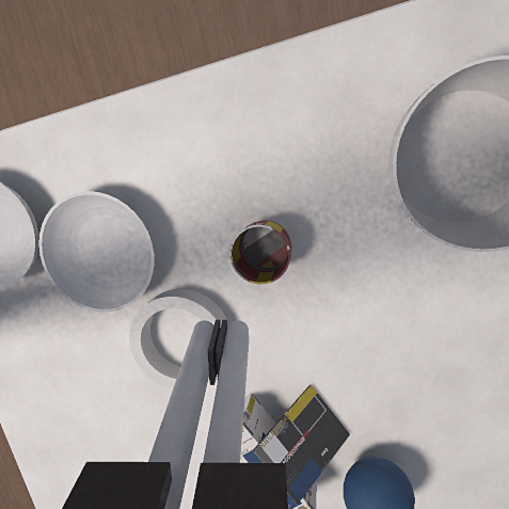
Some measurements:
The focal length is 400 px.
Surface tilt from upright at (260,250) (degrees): 90
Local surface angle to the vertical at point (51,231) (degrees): 31
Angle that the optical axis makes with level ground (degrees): 74
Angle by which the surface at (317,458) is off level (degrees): 42
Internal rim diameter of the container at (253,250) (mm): 49
